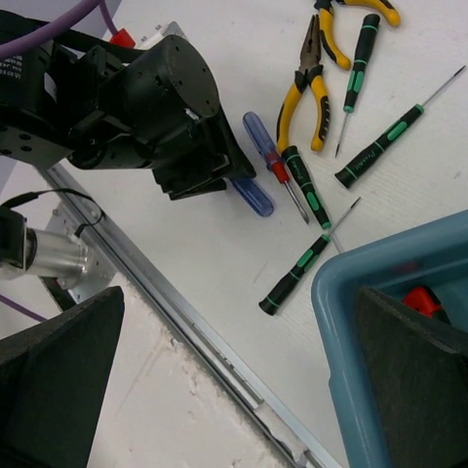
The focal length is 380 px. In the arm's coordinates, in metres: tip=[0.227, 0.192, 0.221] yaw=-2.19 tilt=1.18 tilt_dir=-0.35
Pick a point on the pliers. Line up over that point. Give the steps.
Pliers: at (309, 72)
Going straight down, the gripper lands at: (382, 317)
Offset right in the image ≈ -0.046 m
Offset up in the image ≈ 0.259 m
Image right, in the arm's axes = (cos(yaw), sin(yaw)) = (cos(-2.19), sin(-2.19)) = (-0.580, -0.814)
Image up, in the arm's axes = (-sin(yaw), cos(yaw)) = (0.814, -0.580)
Move = offset right × image right + offset up × image up = -0.046 × (-0.580, -0.814) + 0.259 × (0.814, -0.580) = (0.238, -0.113) m
New position = tip + move = (0.227, 0.192) + (0.238, -0.113) = (0.465, 0.079) m
Length of the move = √(0.238² + (-0.113)²) = 0.263 m
Already lined up (within 0.02 m)? 0.263 ≥ 0.02, so no
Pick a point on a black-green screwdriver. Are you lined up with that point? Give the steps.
Black-green screwdriver: at (270, 304)
Going straight down, the gripper lands at: (382, 317)
Offset right in the image ≈ -0.106 m
Offset up in the image ≈ 0.016 m
Image right, in the arm's axes = (cos(yaw), sin(yaw)) = (cos(-2.19), sin(-2.19)) = (-0.580, -0.814)
Image up, in the arm's axes = (-sin(yaw), cos(yaw)) = (0.814, -0.580)
Move = offset right × image right + offset up × image up = -0.106 × (-0.580, -0.814) + 0.016 × (0.814, -0.580) = (0.075, 0.077) m
New position = tip + move = (0.227, 0.192) + (0.075, 0.077) = (0.302, 0.269) m
Length of the move = √(0.075² + 0.077²) = 0.107 m
Lined up (within 0.02 m)? 0.107 ≥ 0.02, so no
